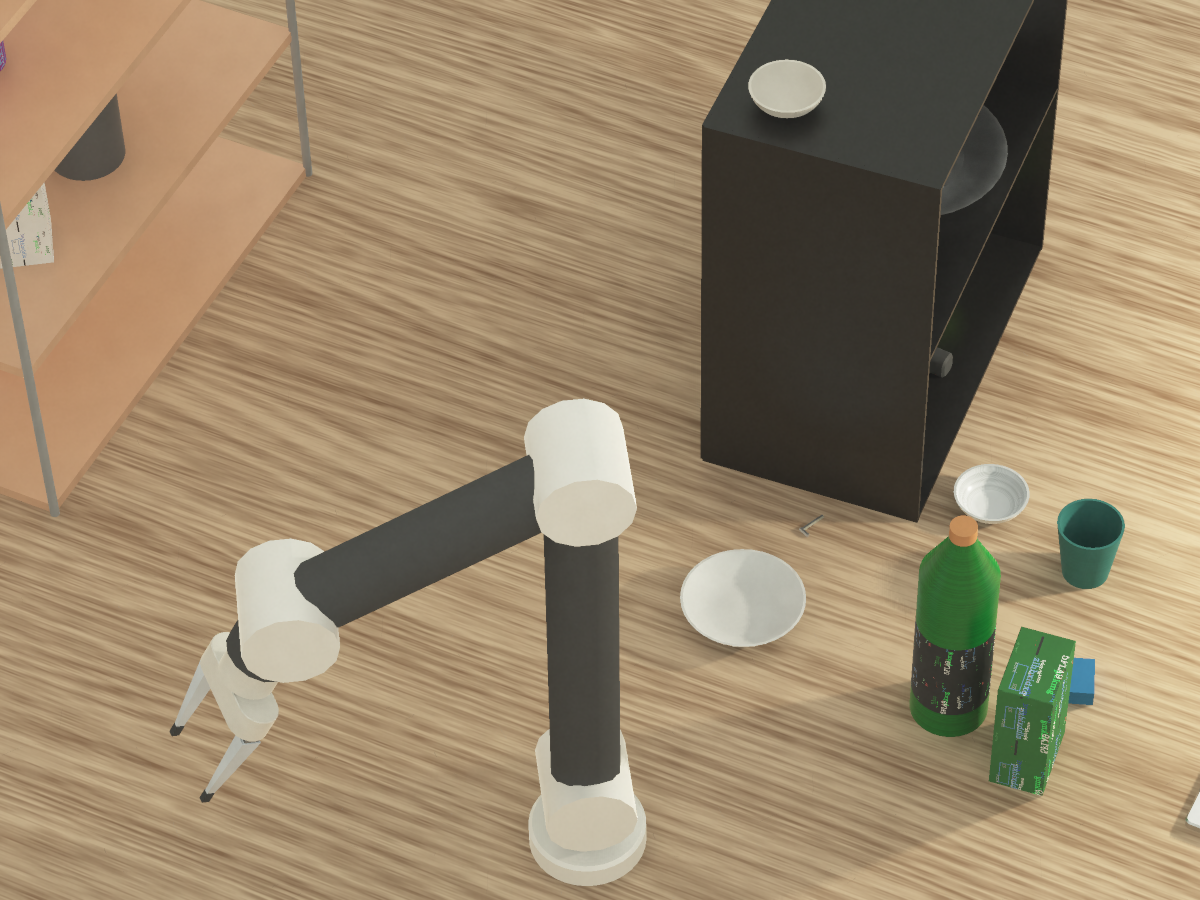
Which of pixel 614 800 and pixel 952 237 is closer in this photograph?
pixel 614 800

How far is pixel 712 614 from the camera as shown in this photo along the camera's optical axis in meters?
4.32

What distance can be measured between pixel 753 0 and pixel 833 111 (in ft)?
3.17

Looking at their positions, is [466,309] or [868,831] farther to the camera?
[466,309]

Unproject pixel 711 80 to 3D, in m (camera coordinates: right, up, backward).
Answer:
(0.146, 0.483, -4.924)

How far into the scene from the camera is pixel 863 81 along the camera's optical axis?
412.1 cm

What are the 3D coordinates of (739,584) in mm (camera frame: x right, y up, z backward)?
(161, -155, -4352)

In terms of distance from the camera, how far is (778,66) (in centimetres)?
410.8

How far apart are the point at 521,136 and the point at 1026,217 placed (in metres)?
0.67

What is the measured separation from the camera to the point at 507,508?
365.1 centimetres

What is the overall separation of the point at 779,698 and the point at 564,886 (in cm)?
35.0

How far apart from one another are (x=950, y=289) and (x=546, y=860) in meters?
0.80

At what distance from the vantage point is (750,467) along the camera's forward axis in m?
4.46

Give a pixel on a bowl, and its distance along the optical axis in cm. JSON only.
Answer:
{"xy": [991, 493], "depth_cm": 443.8}

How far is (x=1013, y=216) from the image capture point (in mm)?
4685

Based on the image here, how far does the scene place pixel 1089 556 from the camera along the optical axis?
4.29 metres

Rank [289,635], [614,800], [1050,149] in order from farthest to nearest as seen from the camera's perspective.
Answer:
[1050,149], [614,800], [289,635]

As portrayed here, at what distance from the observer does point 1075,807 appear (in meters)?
4.14
